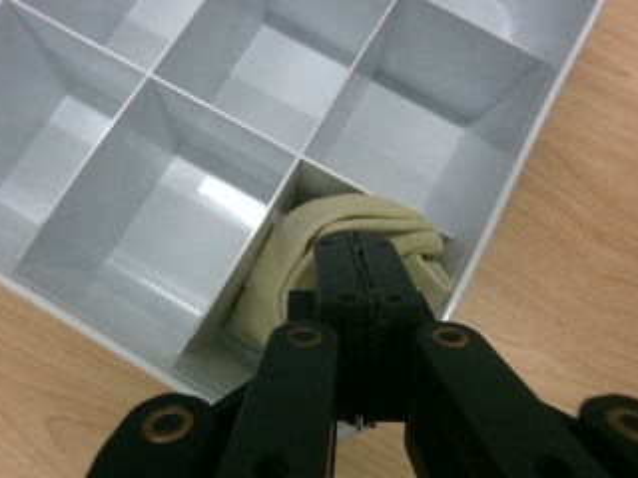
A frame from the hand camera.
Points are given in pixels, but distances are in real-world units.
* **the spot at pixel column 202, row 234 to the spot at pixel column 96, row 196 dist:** 49 mm.
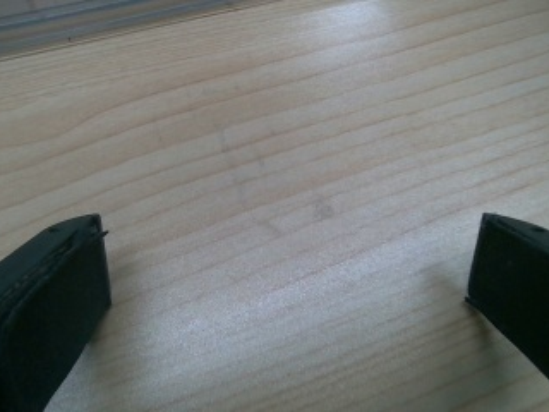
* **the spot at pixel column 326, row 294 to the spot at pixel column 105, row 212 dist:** 67 mm.
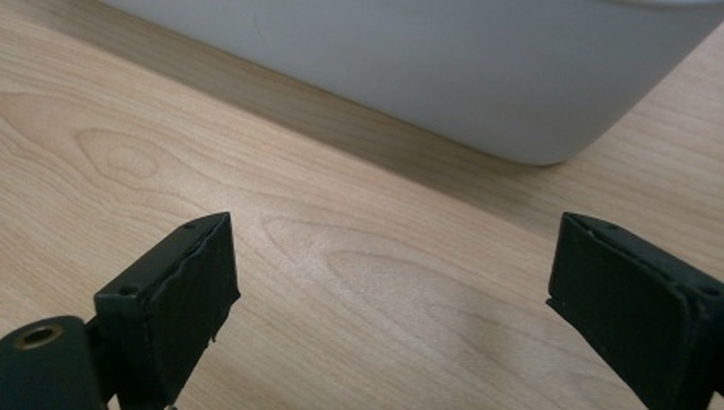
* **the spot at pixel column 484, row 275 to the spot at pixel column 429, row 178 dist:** 43 mm.
